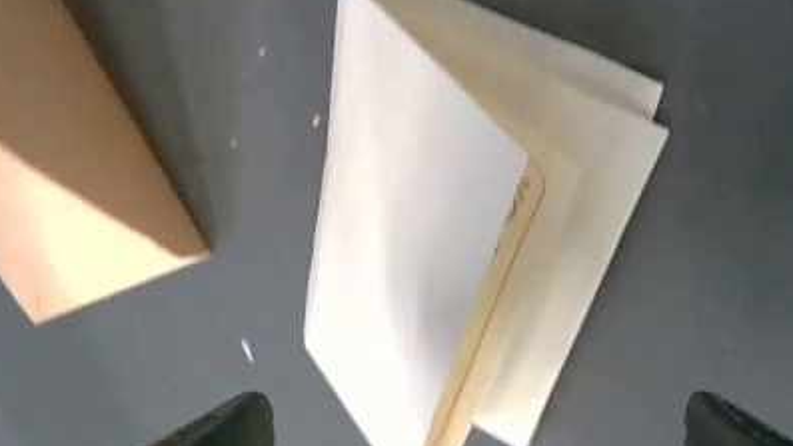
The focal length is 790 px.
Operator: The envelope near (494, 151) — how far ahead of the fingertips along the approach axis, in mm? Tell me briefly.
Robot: The envelope near (494, 151): 24 millimetres.
